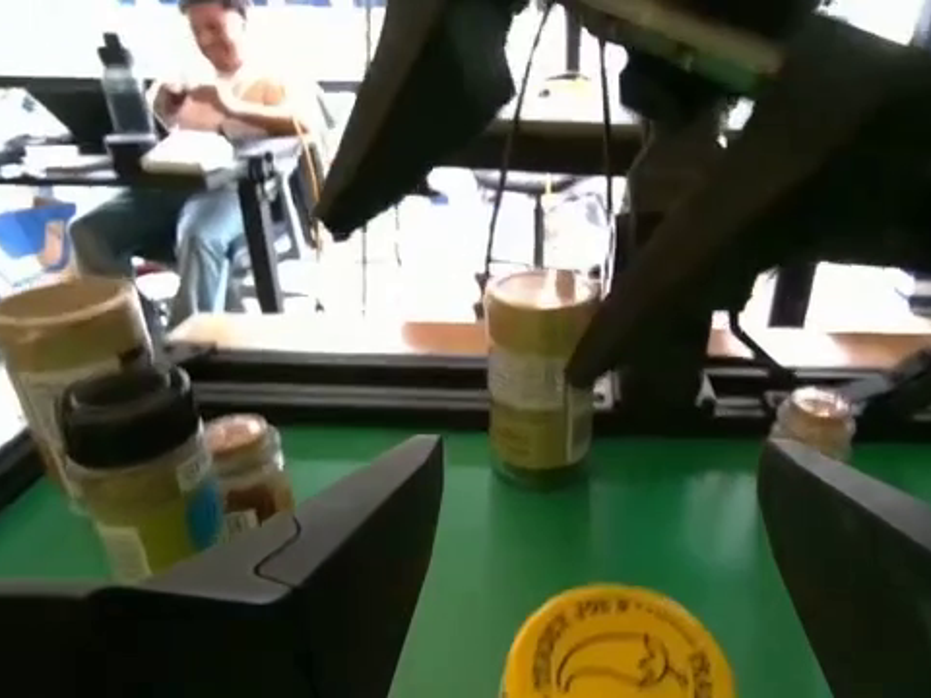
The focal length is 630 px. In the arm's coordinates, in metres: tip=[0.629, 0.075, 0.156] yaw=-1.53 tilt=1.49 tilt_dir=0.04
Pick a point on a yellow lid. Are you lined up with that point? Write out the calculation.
Yellow lid: pixel (611, 642)
Going straight down, the gripper lands at: (594, 676)
Offset right in the picture ~ 0.004 m
Offset up in the picture ~ 0.008 m
Picture right, in the arm's axes = (cos(yaw), sin(yaw)) = (cos(-1.53), sin(-1.53)) = (0.041, -0.999)
Picture up, in the arm's axes = (-sin(yaw), cos(yaw)) = (0.999, 0.041)
Move = offset right * picture right + offset up * picture up = 0.004 * (0.041, -0.999) + 0.008 * (0.999, 0.041) = (0.008, -0.004) m
New position = tip + move = (0.629, 0.075) + (0.008, -0.004) = (0.637, 0.071) m
Length of the move = sqrt(0.008**2 + (-0.004)**2) = 0.009 m
Lined up (within 0.02 m)? 0.009 < 0.02, so yes
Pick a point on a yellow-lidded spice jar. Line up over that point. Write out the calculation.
Yellow-lidded spice jar: pixel (544, 299)
Going straight down, the gripper lands at: (594, 676)
Offset right in the picture ~ -0.012 m
Offset up in the picture ~ 0.199 m
Picture right, in the arm's axes = (cos(yaw), sin(yaw)) = (cos(-1.53), sin(-1.53)) = (0.041, -0.999)
Picture up, in the arm's axes = (-sin(yaw), cos(yaw)) = (0.999, 0.041)
Move = offset right * picture right + offset up * picture up = -0.012 * (0.041, -0.999) + 0.199 * (0.999, 0.041) = (0.198, 0.020) m
New position = tip + move = (0.629, 0.075) + (0.198, 0.020) = (0.827, 0.095) m
Length of the move = sqrt(0.198**2 + 0.020**2) = 0.199 m
Lined up before moving (within 0.02 m)? 0.199 >= 0.02, so no
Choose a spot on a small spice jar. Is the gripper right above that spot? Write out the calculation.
Small spice jar: pixel (815, 419)
Going straight down, the gripper lands at: (594, 676)
Offset right in the picture ~ 0.126 m
Offset up in the picture ~ 0.183 m
Picture right, in the arm's axes = (cos(yaw), sin(yaw)) = (cos(-1.53), sin(-1.53)) = (0.041, -0.999)
Picture up, in the arm's axes = (-sin(yaw), cos(yaw)) = (0.999, 0.041)
Move = offset right * picture right + offset up * picture up = 0.126 * (0.041, -0.999) + 0.183 * (0.999, 0.041) = (0.188, -0.118) m
New position = tip + move = (0.629, 0.075) + (0.188, -0.118) = (0.817, -0.043) m
Length of the move = sqrt(0.188**2 + (-0.118)**2) = 0.222 m
Lined up (within 0.02 m)? 0.222 >= 0.02, so no
